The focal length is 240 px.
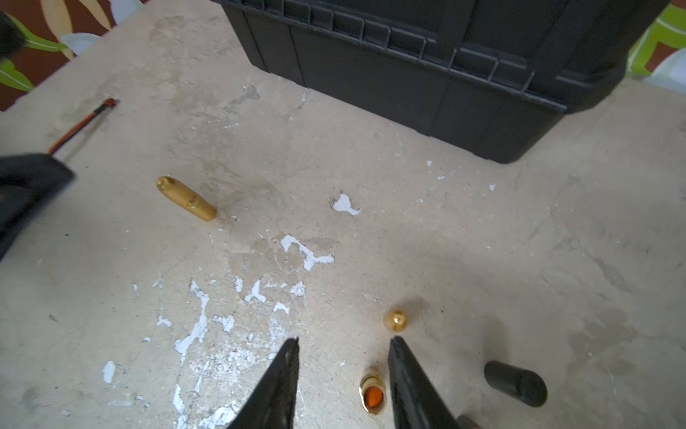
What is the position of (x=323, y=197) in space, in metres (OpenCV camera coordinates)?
(-0.021, -0.017, 0.280)

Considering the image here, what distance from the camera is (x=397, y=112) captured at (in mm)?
292

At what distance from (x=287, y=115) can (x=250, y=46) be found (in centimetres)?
10.5

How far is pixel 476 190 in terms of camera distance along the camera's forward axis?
0.267 meters

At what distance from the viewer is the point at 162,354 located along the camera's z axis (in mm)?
231

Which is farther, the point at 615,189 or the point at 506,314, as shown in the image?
the point at 615,189

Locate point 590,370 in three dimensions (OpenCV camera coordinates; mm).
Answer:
(206, 121, 199)

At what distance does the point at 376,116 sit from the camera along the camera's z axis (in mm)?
318

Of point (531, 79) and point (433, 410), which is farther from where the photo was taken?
point (531, 79)

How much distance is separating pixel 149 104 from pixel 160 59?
0.096 metres

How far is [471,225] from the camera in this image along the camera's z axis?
0.253m

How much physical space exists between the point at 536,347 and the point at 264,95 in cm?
41.4

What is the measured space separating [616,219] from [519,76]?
18.7cm

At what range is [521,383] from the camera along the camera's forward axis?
6.42 inches

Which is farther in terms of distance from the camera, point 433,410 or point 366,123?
point 366,123

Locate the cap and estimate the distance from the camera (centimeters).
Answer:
[397, 321], 19.1 centimeters

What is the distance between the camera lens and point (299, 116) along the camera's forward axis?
33.0 centimetres

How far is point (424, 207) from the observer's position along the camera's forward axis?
0.870ft

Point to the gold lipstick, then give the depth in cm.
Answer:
(372, 395), 16.0 cm
